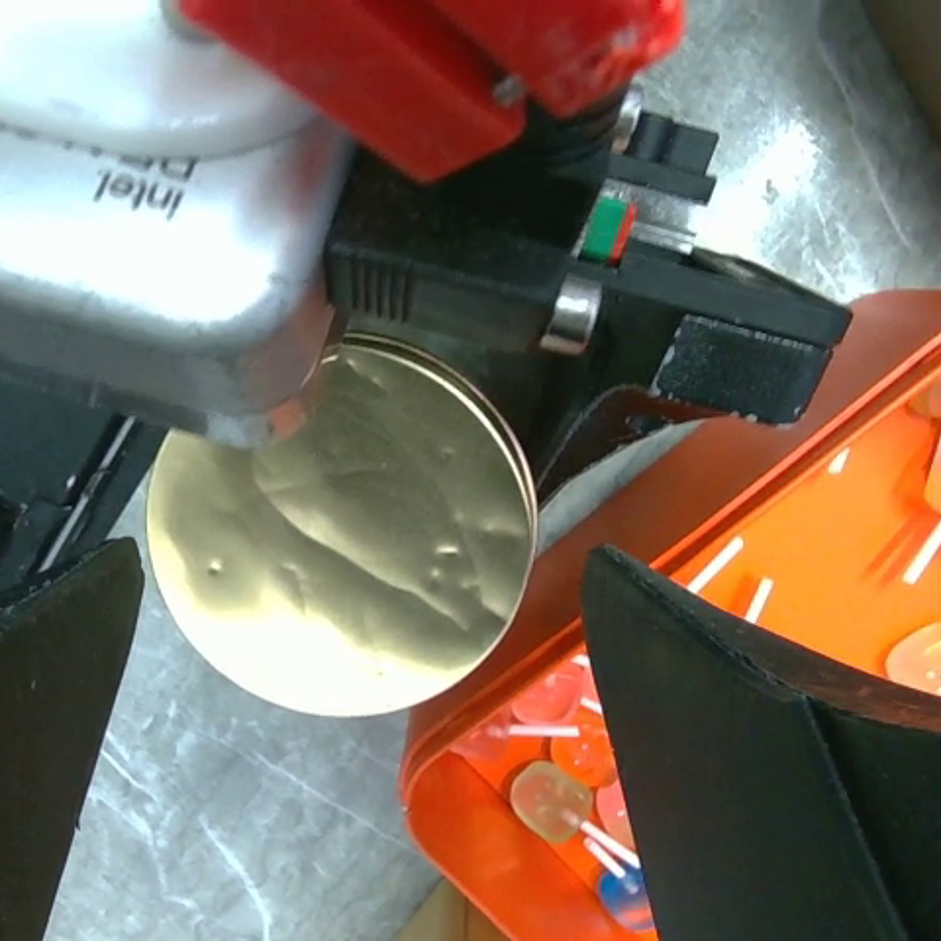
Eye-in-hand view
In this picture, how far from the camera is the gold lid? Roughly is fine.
The estimated depth of the gold lid from the camera is 16 cm.
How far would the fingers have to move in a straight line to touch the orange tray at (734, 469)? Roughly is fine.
The gap from the gripper tips to the orange tray is around 9 cm.
